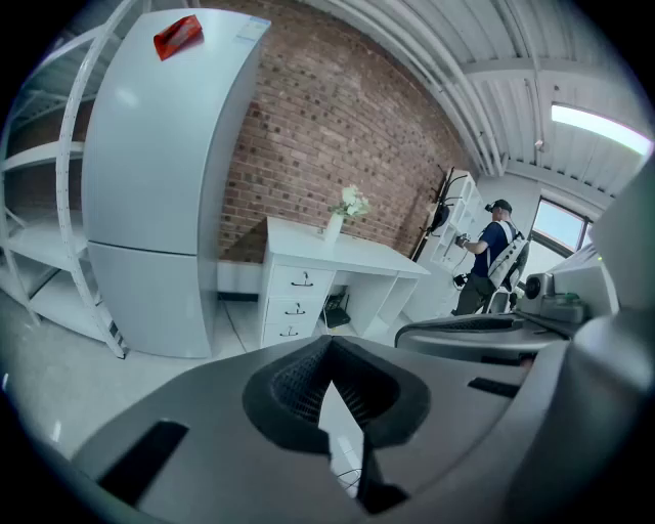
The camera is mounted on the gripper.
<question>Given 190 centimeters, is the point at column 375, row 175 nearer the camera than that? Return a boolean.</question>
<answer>True</answer>
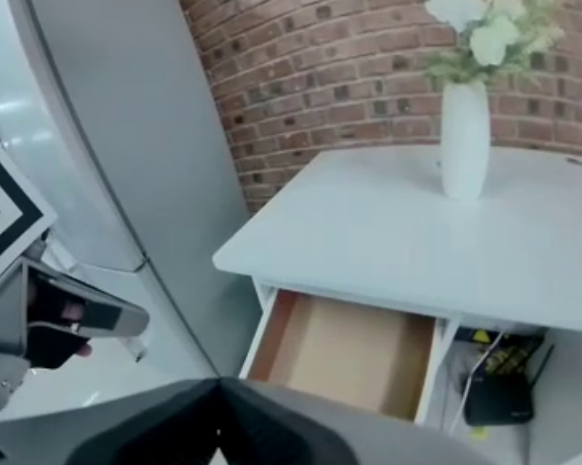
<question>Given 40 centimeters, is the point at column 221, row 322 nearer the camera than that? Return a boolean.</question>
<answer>False</answer>
